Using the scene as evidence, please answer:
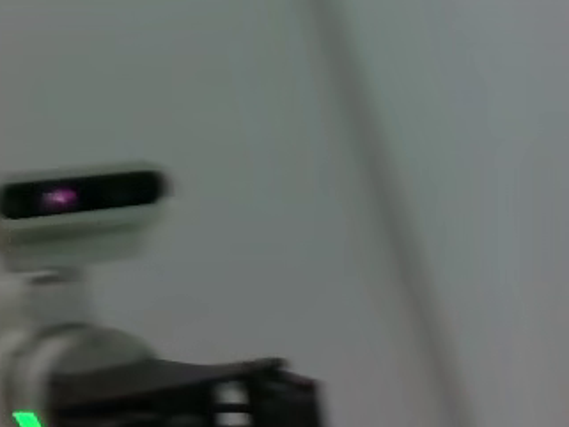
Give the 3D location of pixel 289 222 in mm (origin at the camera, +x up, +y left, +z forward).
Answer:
(-8, -5, 964)

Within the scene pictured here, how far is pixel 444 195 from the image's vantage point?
91.7 centimetres

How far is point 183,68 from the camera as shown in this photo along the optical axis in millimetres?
948

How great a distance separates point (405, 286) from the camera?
99.1cm

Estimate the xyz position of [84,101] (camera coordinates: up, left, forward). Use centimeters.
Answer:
(9.7, 17.3, 91.8)

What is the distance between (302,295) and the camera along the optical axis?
962 mm

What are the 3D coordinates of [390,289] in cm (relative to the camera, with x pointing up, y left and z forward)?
(-6.9, -9.6, 98.5)

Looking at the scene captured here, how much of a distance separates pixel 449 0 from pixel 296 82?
0.177 m

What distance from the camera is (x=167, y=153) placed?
3.073 ft

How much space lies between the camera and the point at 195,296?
3.055ft

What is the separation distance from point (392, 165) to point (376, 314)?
0.135 m

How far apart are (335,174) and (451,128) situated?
0.132 m

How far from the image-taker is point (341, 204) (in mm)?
978

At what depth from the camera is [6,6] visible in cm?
90.5

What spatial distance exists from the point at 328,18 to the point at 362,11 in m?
0.043

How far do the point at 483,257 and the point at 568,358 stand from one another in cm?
10.7

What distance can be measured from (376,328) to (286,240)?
0.115 metres

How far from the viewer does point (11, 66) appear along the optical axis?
0.901m
